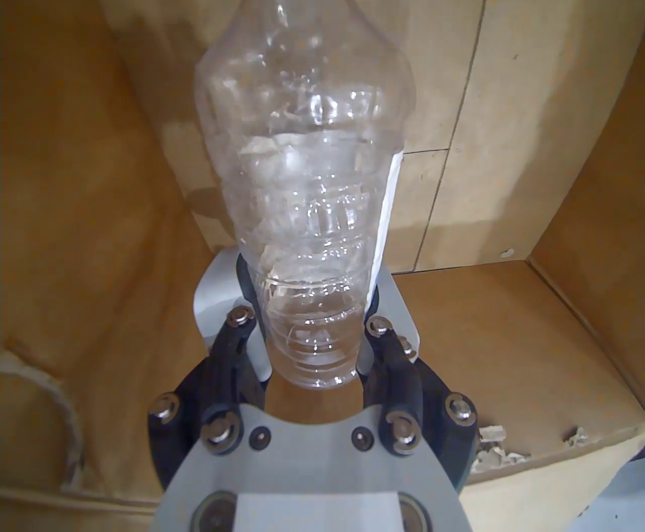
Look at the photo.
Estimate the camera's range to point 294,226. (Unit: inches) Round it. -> 3
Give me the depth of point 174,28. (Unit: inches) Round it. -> 4
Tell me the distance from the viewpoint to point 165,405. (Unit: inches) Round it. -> 3
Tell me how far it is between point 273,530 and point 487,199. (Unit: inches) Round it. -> 9
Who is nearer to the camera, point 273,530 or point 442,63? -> point 273,530
